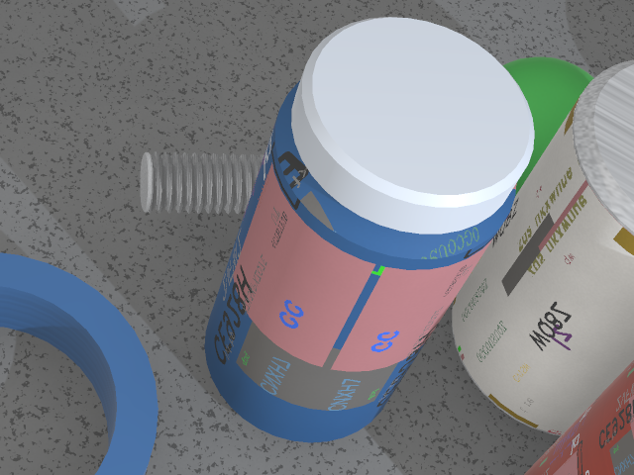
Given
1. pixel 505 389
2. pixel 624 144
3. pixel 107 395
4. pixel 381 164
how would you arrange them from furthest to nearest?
pixel 505 389 → pixel 107 395 → pixel 624 144 → pixel 381 164

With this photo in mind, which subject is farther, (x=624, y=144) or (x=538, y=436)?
(x=538, y=436)

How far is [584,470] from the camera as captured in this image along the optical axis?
32.2 centimetres

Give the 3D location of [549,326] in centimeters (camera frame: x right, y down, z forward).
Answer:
(6.8, 2.6, 35.7)

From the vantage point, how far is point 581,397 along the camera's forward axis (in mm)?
374

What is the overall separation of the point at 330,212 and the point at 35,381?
0.13m

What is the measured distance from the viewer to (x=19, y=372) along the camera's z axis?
0.37 meters

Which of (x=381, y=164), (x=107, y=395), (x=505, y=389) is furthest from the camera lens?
(x=505, y=389)

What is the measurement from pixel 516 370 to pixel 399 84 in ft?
0.41

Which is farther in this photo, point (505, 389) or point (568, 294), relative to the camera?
point (505, 389)

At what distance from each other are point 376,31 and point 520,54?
0.21 metres

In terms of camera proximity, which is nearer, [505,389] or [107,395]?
[107,395]

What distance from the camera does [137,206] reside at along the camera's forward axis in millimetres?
411

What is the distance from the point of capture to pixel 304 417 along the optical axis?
1.170 ft

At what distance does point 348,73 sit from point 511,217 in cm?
10.2

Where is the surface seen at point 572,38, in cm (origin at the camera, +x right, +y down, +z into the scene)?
(10.7, -8.3, 51.0)

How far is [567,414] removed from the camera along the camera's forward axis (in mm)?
384

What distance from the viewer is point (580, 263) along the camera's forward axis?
1.099ft

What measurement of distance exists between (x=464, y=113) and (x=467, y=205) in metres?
0.03

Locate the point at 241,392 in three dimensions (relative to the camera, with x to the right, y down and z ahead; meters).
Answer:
(-0.022, 0.046, 0.361)

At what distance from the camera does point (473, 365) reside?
397 millimetres

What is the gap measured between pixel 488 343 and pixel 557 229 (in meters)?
0.06

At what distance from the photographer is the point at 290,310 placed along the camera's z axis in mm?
317
